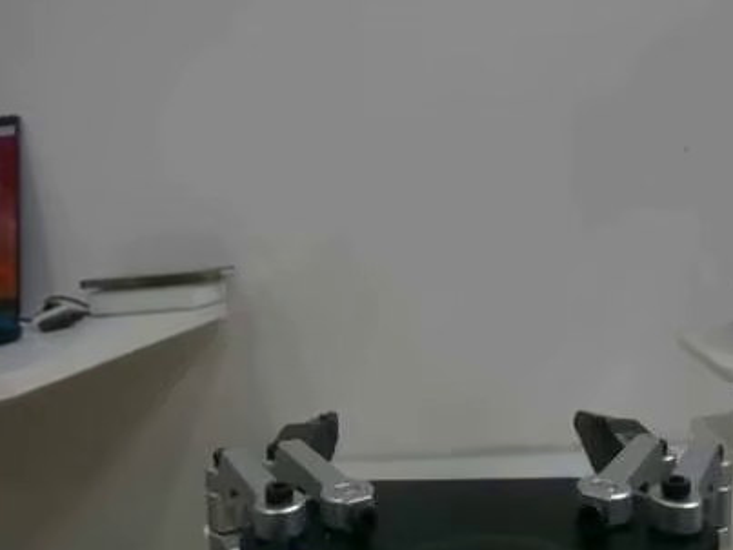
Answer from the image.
- closest between pixel x=73, y=530 and pixel x=213, y=55: Pixel x=213, y=55
- nearest pick (pixel x=670, y=135, pixel x=168, y=81): Pixel x=670, y=135
- distance camera to pixel x=655, y=133: 59.8 cm
- pixel x=670, y=135 distance from pixel x=655, y=133: 1.5 cm
- less depth (pixel x=717, y=383 vs pixel x=124, y=503): Pixel x=717, y=383
- Euclidean distance pixel x=73, y=530 to pixel x=717, y=383: 82.7 cm
